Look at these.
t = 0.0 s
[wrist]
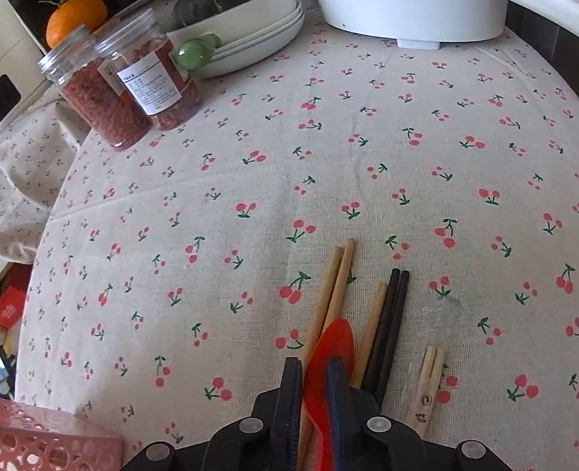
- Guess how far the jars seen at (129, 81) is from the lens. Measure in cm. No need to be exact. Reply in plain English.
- The camera is 22 centimetres from the jars seen at (129, 81).
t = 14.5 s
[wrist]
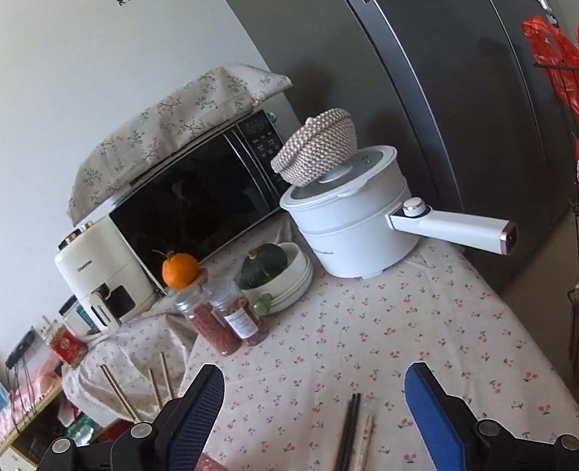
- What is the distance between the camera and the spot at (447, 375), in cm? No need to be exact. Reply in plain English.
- The camera is 29 centimetres from the spot at (447, 375).
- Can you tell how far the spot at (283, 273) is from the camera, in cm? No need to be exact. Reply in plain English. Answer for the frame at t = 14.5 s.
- I'd say 55 centimetres.
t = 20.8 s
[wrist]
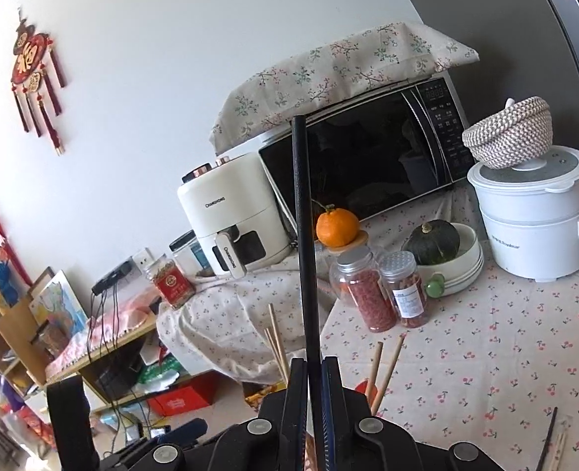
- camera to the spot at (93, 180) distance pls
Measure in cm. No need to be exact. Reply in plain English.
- 99 centimetres.
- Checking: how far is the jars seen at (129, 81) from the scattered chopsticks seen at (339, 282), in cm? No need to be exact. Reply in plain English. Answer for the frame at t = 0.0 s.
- Best guess: 24 centimetres.
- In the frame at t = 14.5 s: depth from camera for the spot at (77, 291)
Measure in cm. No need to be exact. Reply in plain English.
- That's 70 centimetres.
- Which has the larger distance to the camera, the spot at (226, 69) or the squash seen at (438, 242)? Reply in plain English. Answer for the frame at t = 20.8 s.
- I think the spot at (226, 69).
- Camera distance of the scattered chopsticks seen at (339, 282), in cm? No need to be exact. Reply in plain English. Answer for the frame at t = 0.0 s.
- Roughly 15 centimetres.
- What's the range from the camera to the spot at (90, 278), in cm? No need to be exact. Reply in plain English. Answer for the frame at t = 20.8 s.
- 109 centimetres, roughly.
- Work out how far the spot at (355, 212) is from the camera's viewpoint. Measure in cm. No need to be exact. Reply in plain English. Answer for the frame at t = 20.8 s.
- Estimated at 66 centimetres.
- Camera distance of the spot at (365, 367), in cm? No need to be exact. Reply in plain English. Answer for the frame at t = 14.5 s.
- The depth is 37 centimetres.
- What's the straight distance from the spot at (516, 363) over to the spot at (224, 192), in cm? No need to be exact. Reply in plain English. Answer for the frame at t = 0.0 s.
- 20 centimetres or so.
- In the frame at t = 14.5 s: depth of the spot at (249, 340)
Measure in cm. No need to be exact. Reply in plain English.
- Close to 53 centimetres.
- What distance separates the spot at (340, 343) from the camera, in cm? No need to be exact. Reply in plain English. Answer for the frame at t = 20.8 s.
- Maybe 51 centimetres.
